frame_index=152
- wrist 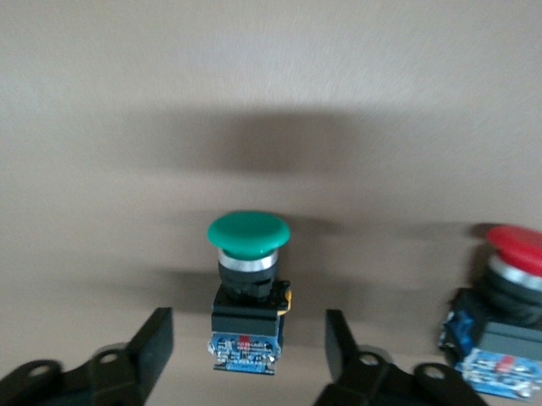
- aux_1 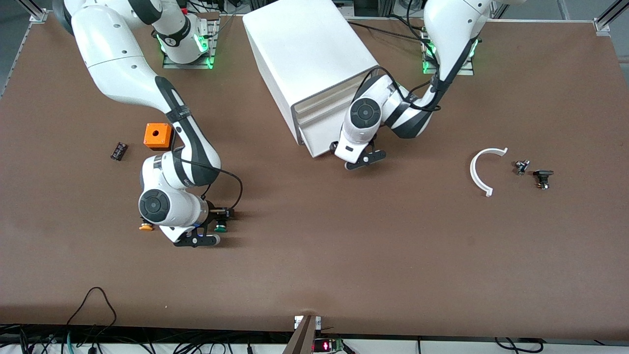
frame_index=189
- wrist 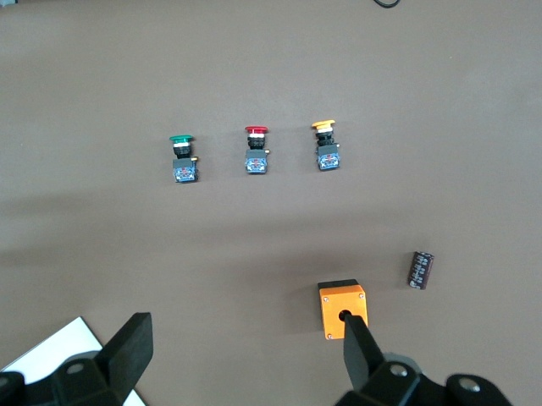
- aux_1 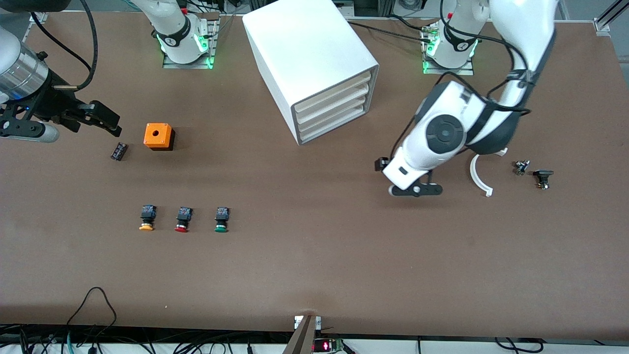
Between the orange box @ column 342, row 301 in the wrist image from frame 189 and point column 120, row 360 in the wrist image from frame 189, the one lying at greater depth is the orange box @ column 342, row 301 in the wrist image from frame 189.
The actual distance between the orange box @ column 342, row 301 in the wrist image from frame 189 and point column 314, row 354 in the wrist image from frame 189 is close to 15.2 centimetres.
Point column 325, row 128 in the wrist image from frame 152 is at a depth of 16.0 centimetres.
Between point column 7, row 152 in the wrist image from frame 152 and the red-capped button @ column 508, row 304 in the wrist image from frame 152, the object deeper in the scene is point column 7, row 152 in the wrist image from frame 152.
